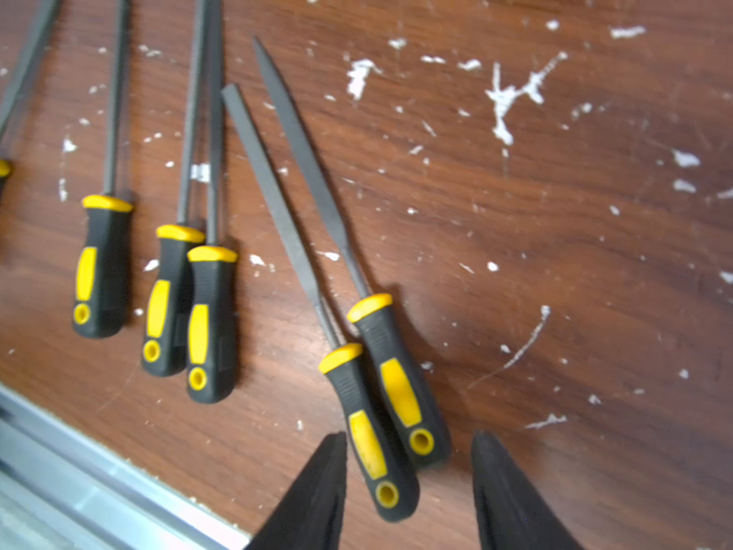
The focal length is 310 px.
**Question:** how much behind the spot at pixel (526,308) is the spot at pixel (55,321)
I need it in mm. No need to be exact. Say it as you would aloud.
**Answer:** Seventy-two millimetres.

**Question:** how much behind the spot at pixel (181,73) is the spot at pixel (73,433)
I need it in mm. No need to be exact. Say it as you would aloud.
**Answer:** Twenty-six millimetres.

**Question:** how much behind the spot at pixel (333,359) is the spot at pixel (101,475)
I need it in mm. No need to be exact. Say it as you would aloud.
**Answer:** Fifty-six millimetres.

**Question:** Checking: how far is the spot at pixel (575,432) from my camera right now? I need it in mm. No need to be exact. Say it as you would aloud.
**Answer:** One hundred four millimetres.

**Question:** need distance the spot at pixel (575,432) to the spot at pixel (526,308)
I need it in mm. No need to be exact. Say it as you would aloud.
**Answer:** Forty-four millimetres.

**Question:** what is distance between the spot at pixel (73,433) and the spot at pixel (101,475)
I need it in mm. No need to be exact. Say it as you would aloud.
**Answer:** Twenty-seven millimetres.

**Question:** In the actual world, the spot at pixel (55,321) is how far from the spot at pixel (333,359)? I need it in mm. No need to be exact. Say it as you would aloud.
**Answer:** One hundred seventy millimetres.

